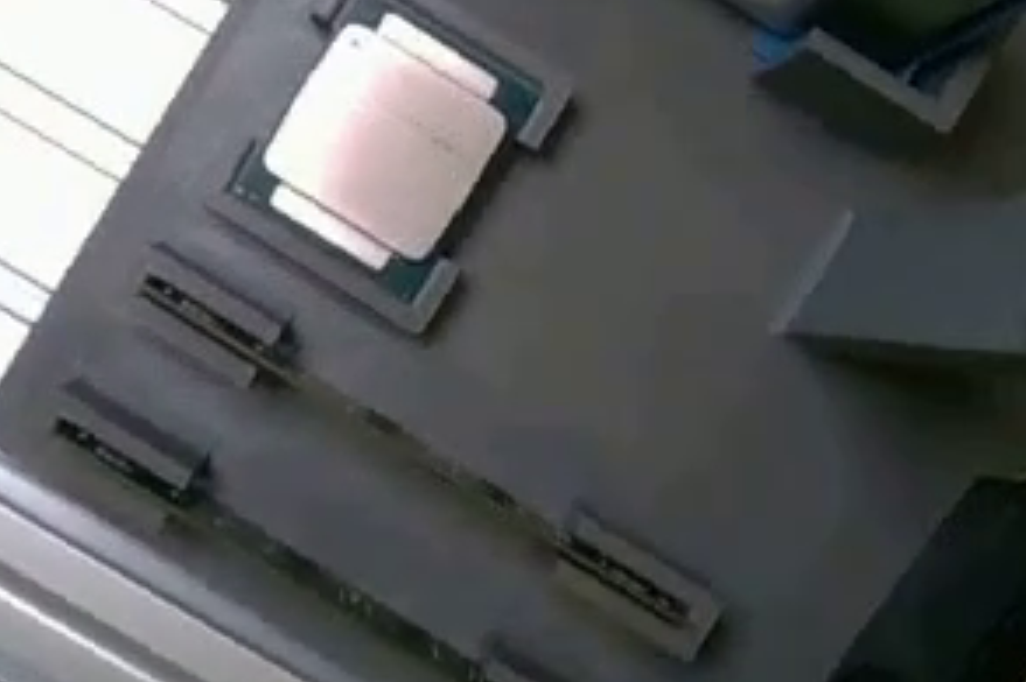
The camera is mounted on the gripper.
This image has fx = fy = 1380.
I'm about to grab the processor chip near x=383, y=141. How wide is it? approximately 4.3 centimeters
